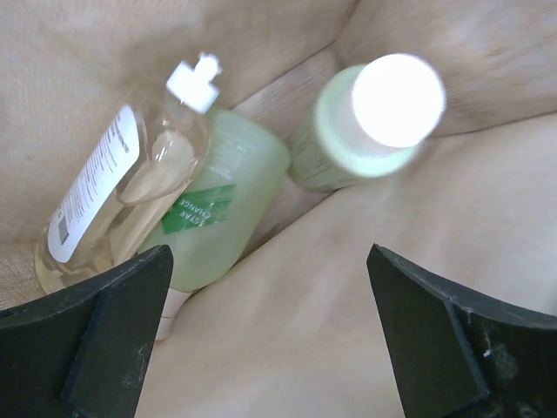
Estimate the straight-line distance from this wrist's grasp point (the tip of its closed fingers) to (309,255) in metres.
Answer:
0.104

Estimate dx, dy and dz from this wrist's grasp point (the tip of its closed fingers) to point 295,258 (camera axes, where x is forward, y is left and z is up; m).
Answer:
(0.105, -0.018, -0.016)

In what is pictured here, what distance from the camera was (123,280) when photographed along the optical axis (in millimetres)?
104

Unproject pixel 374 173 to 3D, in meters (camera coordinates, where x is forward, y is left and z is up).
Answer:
(0.203, -0.060, 0.023)

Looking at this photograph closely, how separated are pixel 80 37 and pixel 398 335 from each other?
21.7cm

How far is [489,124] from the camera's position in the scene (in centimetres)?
19.1

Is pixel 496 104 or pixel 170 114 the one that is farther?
pixel 170 114

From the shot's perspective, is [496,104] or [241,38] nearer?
[496,104]

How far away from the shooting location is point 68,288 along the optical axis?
0.098m

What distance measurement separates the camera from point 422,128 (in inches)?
6.86

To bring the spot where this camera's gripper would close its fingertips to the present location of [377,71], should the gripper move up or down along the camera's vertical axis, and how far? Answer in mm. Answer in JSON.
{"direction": "up", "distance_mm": 88}

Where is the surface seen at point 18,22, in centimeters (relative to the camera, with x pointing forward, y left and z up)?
(16.2, 12.2, 9.1)

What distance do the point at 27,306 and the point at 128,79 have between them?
0.623 feet

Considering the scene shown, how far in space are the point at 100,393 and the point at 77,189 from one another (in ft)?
0.602

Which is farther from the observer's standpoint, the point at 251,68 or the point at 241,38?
the point at 251,68

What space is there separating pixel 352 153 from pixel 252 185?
8.5 centimetres

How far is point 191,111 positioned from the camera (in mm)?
235

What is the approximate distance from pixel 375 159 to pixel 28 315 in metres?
0.178

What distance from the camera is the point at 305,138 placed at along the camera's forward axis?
0.228 m

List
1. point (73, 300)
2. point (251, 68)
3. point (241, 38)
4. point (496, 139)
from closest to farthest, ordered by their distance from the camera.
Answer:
point (73, 300) → point (496, 139) → point (241, 38) → point (251, 68)

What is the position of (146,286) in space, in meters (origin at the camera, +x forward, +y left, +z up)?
(0.123, 0.046, -0.027)

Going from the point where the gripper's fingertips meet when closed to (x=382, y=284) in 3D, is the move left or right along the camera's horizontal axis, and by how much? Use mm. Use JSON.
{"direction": "right", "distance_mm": 45}

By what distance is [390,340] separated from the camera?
0.410 feet

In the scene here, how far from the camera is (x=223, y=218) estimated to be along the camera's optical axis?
0.820 feet

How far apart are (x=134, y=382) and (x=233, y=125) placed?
18.9 centimetres

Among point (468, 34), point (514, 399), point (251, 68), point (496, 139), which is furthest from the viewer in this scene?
point (251, 68)

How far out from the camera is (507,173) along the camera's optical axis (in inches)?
6.72
